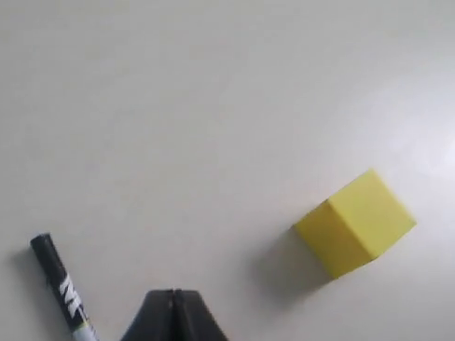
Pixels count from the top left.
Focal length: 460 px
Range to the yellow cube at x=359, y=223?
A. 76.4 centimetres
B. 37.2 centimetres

B. 37.2 centimetres

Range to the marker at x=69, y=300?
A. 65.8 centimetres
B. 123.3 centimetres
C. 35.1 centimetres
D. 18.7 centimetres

C. 35.1 centimetres

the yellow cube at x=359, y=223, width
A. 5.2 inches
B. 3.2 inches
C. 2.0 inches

B. 3.2 inches

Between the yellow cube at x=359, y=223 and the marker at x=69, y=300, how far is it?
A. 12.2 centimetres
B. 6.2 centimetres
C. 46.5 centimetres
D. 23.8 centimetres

D. 23.8 centimetres

